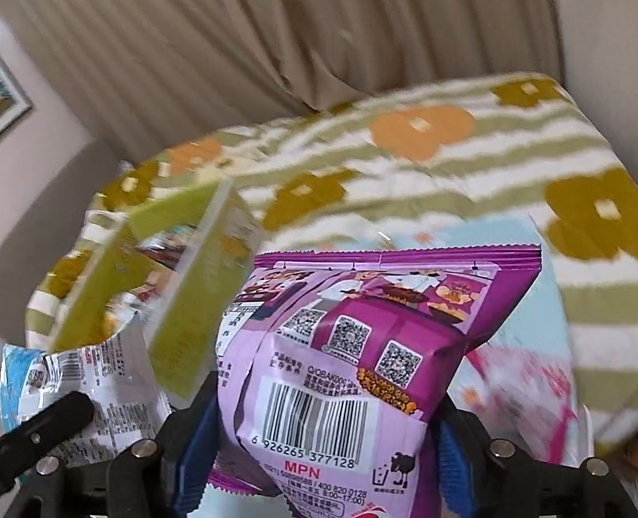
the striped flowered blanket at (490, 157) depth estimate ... 72.3 cm
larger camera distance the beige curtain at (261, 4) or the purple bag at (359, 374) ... the beige curtain
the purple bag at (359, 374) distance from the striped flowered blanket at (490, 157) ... 79.5 cm
